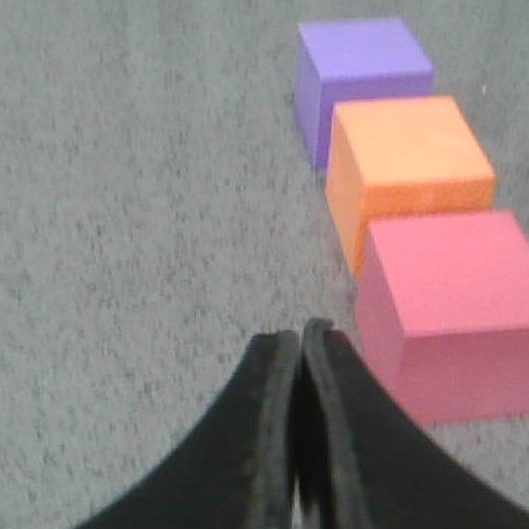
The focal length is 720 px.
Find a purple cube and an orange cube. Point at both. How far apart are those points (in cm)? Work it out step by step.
Purple cube: at (357, 59), depth ≈ 37.8 cm
Orange cube: at (405, 156), depth ≈ 31.6 cm
Difference across the image ≈ 5.8 cm
Depth difference = 37.8 - 31.6 = 6.2 cm
Straight-line distance = √(difference across the image² + depth difference²) = √(5.8² + 6.2²) = 8.5 cm
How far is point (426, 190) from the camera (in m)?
0.307
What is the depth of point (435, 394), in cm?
26.7
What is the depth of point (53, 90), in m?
0.451
